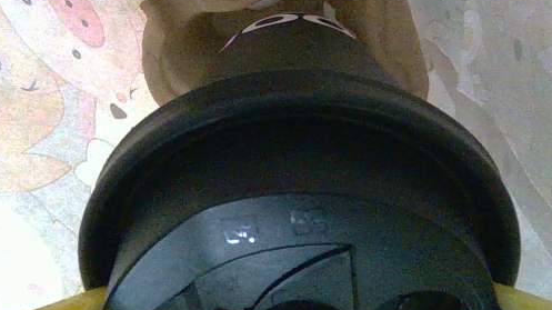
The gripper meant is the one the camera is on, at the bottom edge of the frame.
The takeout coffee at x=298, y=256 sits 3.5 centimeters from the gripper's fingertips.
